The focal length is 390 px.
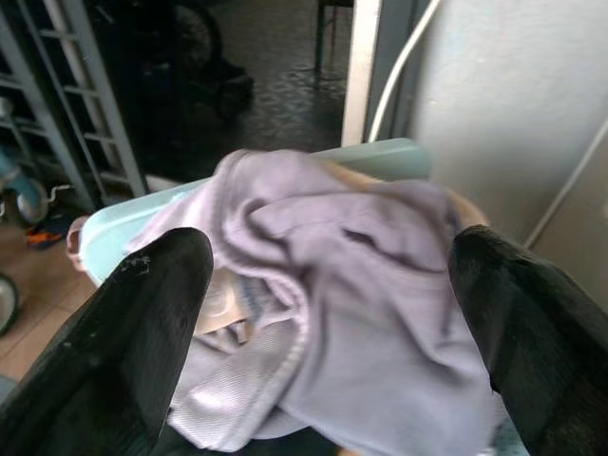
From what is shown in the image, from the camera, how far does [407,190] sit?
0.26 metres

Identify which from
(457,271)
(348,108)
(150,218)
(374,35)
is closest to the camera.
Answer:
(457,271)

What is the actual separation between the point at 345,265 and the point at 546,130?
68.6 cm

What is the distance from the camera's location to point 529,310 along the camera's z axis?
0.07 m

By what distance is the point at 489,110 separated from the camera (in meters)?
0.74

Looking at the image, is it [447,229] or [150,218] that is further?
[150,218]

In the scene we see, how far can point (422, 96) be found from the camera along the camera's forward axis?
758mm

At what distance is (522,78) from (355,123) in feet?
1.04

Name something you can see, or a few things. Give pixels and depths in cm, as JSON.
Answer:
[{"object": "lilac garment", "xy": [352, 286], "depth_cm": 22.7}]

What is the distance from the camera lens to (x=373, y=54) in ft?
2.26

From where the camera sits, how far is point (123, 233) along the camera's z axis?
0.32 m

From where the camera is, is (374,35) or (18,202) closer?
(374,35)

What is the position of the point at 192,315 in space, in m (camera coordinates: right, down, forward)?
(-0.028, 0.021, 0.092)

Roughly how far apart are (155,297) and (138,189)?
3.574 feet

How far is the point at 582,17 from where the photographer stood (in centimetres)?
60.7

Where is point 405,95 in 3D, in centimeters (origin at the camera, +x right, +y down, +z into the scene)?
(18.0, -24.7, 72.1)

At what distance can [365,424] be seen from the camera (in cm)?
18.5

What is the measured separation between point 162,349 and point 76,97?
109.9cm
